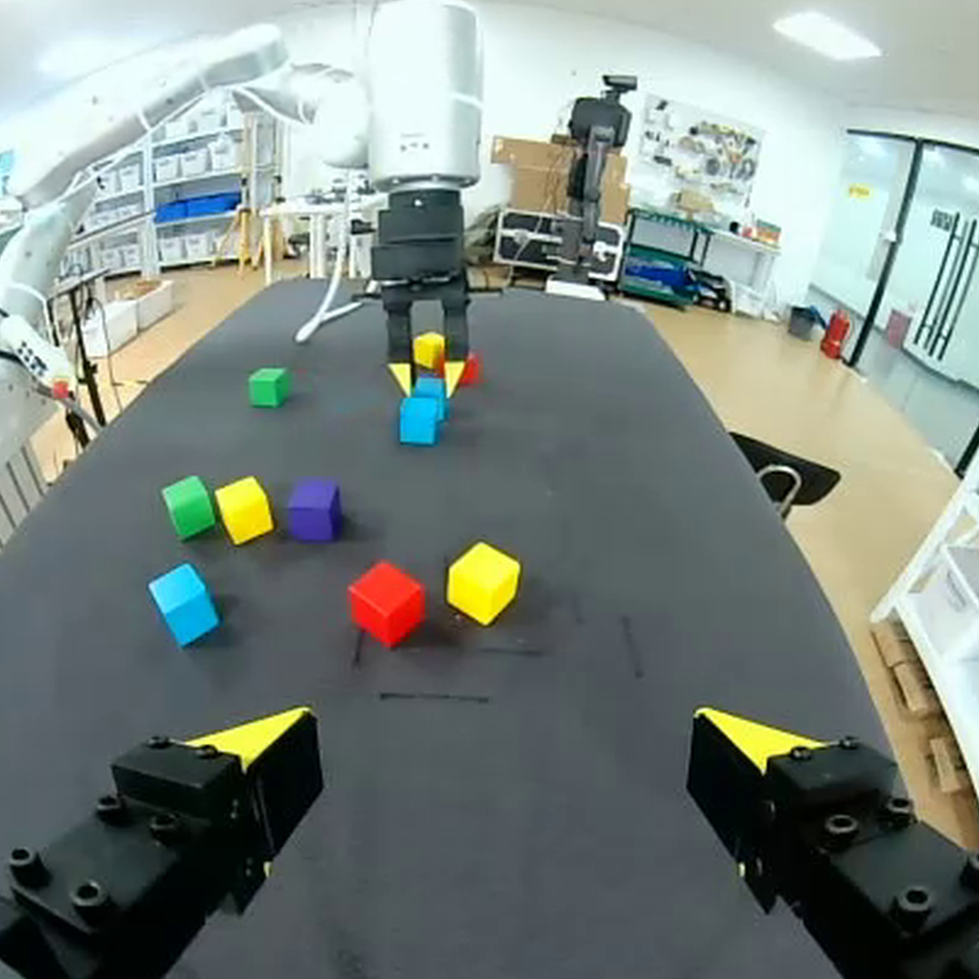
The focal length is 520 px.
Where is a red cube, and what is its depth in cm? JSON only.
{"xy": [386, 596], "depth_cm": 27.1}
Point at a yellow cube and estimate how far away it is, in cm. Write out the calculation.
Location: (484, 579)
Edge pixels: (465, 611), (500, 552)
Apparent span = √((500 − 465)² + (611 − 552)²) = 69 px
Actual span ≈ 4.0 cm
Depth = focal length × actual span ÷ apparent span = 520 × 4.0 ÷ 69 = 30.1 cm
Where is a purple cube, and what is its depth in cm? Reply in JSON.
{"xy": [316, 499], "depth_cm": 32.1}
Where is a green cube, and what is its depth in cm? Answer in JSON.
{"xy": [191, 504], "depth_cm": 30.4}
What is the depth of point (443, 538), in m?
0.355
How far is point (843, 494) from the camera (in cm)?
205.3
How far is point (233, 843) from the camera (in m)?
0.062
